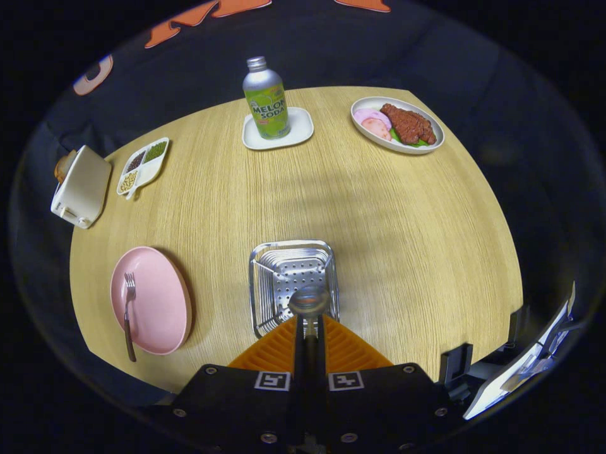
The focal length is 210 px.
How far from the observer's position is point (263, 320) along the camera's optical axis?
0.249 meters

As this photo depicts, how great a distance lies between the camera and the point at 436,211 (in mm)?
292

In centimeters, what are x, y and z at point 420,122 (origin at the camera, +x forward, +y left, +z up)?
(33.0, -24.1, 25.7)

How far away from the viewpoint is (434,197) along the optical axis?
0.302 meters

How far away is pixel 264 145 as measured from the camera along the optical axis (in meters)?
0.361

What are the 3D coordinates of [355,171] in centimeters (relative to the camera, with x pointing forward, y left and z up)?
(33.1, -8.7, 10.9)

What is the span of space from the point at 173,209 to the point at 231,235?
0.485 feet

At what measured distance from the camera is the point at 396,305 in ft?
0.794

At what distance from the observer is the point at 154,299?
26.2 cm

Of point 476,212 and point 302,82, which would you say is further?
point 302,82

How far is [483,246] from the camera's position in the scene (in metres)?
0.260

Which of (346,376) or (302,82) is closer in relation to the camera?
(346,376)

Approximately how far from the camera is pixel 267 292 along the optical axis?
0.262m

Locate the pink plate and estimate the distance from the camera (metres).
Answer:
(157, 299), 0.262 metres

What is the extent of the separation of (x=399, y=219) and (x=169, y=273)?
1.225ft

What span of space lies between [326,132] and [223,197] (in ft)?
0.791

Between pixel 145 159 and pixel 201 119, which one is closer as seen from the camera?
pixel 145 159

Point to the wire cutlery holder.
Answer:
(293,285)

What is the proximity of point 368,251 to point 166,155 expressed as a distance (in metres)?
0.503
